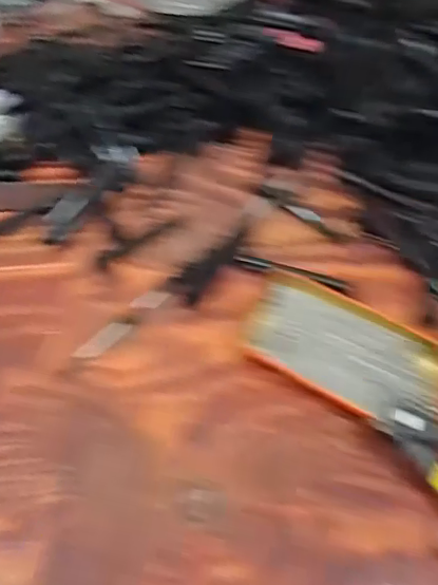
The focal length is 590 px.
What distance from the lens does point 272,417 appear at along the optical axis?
426mm

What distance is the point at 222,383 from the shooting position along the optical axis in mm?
442

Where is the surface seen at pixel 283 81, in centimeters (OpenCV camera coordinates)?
(6.7, -21.8, 59.6)

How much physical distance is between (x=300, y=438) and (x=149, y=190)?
254 mm

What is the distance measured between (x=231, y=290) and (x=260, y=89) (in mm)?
238

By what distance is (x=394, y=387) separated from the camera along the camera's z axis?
415 mm

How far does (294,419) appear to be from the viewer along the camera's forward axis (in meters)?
0.424

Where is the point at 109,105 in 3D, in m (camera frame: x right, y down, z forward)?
(-0.110, -0.188, 0.571)

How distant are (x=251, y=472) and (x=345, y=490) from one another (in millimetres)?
60

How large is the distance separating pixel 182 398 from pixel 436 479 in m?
0.170

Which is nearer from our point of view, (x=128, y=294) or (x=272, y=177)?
(x=128, y=294)

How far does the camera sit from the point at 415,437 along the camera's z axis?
40.6 cm

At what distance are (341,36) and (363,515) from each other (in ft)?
1.623

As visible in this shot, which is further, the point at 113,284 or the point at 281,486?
the point at 113,284

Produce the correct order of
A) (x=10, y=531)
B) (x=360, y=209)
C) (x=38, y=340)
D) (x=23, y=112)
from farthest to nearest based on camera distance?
(x=23, y=112)
(x=360, y=209)
(x=38, y=340)
(x=10, y=531)

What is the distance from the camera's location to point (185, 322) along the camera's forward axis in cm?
47.2

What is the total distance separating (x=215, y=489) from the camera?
0.406m

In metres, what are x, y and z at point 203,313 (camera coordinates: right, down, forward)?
(-0.013, 0.015, 0.474)

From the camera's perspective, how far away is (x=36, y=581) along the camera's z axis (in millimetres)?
384

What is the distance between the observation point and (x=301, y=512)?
40.1 centimetres

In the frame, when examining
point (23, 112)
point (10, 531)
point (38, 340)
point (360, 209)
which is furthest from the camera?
point (23, 112)

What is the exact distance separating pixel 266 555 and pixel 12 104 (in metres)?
0.466
